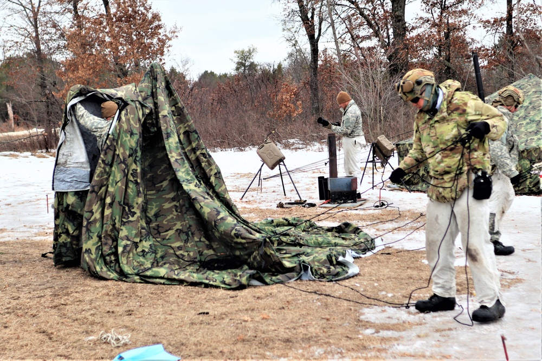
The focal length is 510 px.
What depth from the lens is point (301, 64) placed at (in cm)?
3206

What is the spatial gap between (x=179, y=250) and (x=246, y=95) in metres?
21.7

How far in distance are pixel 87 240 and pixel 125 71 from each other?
67.2 feet

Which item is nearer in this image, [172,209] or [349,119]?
[172,209]

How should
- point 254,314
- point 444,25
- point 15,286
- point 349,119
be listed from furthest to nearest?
point 444,25 > point 349,119 > point 15,286 > point 254,314

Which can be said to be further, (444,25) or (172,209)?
(444,25)

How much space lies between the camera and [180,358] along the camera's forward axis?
3555mm

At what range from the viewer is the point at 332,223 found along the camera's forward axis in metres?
8.45

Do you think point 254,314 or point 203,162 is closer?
point 254,314

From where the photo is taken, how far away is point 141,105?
20.2 feet

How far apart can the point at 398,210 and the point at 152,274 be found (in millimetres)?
5217

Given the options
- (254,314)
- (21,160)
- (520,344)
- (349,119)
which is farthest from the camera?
(21,160)

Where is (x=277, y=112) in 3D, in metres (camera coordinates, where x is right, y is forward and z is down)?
(0.34, 25.36, -3.36)

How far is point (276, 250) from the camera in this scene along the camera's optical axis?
20.8 ft

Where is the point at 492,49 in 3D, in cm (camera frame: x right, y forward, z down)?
(1125, 2592, -665)

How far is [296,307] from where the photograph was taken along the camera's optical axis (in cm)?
459

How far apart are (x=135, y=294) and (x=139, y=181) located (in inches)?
56.1

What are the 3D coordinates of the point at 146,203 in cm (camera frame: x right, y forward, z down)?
(-149, 614, 28)

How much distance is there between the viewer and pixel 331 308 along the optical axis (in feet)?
14.8

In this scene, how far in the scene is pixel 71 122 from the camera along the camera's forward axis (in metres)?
6.08

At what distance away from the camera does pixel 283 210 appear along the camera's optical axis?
990cm

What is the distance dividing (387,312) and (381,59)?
1816cm

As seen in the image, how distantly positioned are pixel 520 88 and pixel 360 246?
24.6 feet
